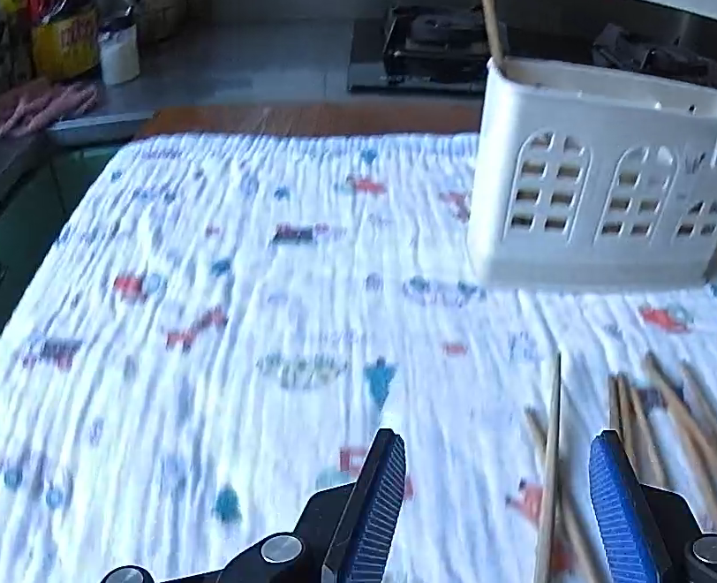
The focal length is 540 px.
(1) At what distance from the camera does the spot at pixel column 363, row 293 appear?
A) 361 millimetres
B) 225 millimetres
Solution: A
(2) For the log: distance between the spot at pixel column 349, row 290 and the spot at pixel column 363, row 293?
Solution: 10 millimetres
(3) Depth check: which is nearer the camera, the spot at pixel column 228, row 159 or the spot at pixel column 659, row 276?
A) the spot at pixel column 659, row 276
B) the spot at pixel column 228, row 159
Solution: A
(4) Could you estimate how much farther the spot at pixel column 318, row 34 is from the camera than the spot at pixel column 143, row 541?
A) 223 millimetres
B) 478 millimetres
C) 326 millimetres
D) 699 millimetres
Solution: D
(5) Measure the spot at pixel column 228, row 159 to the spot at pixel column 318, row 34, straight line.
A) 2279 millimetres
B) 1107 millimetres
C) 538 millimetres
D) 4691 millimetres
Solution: C
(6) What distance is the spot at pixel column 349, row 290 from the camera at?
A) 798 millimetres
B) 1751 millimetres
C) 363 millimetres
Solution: C
